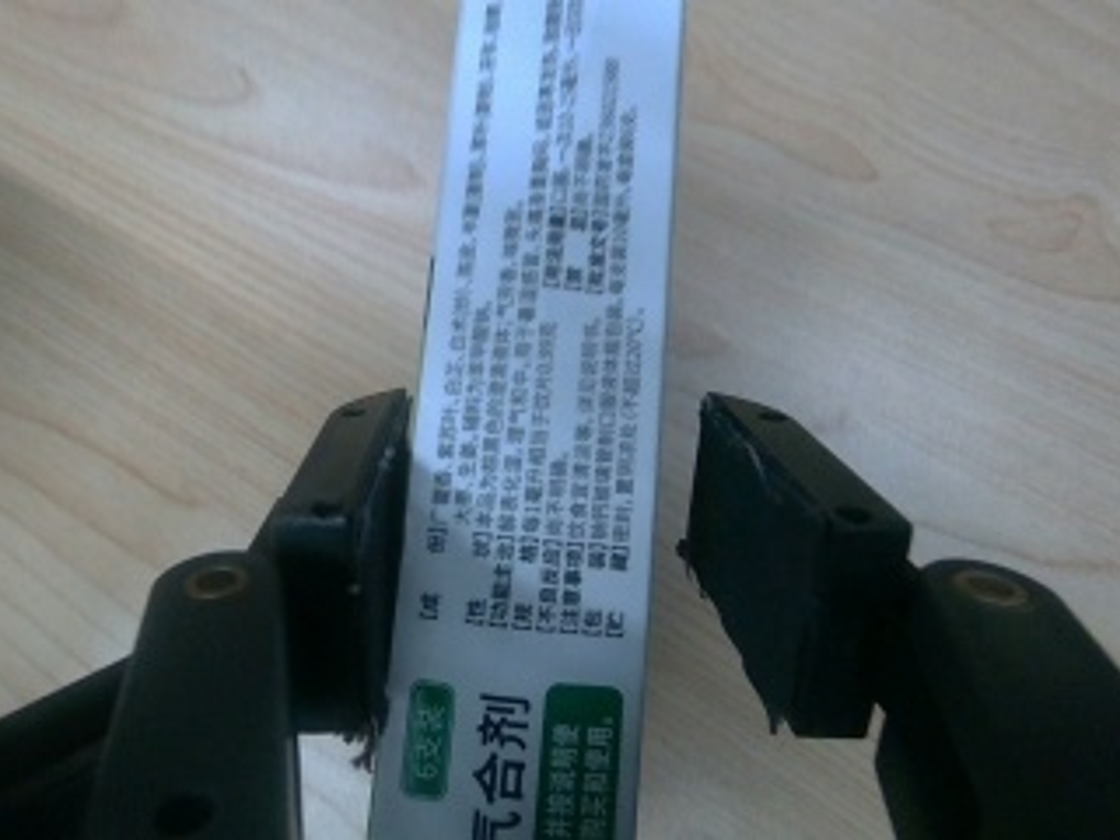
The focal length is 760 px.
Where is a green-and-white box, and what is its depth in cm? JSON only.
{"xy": [509, 761], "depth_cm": 7.7}
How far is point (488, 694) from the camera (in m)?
0.078
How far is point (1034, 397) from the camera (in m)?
0.175
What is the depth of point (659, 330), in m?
0.085
